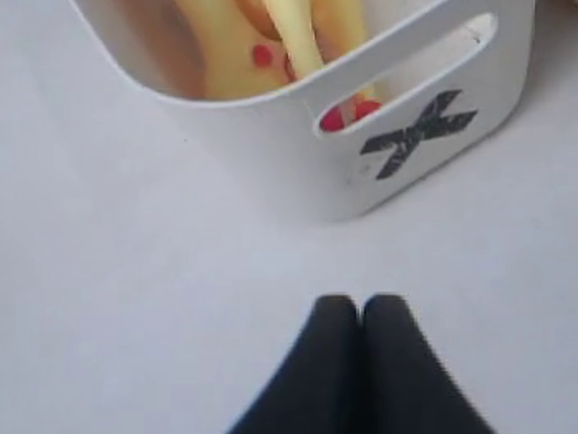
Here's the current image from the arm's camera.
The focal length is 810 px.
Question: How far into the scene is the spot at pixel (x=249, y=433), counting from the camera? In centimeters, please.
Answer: 8.3 cm

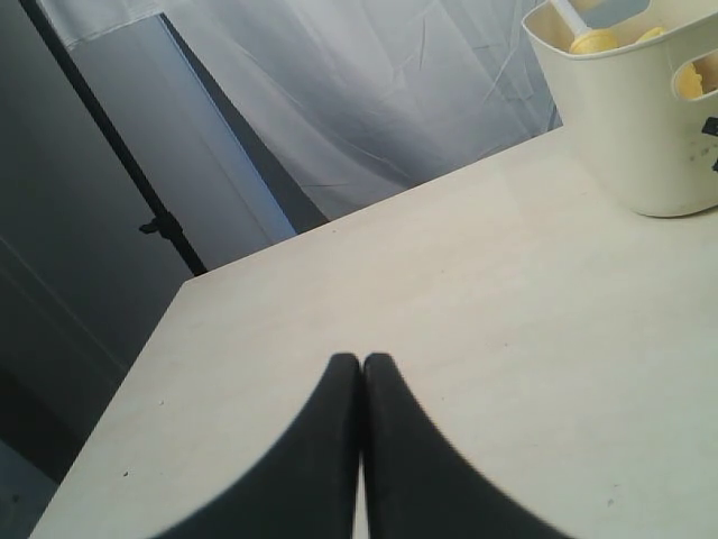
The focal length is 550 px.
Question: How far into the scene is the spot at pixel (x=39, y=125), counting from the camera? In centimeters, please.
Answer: 107.2 cm

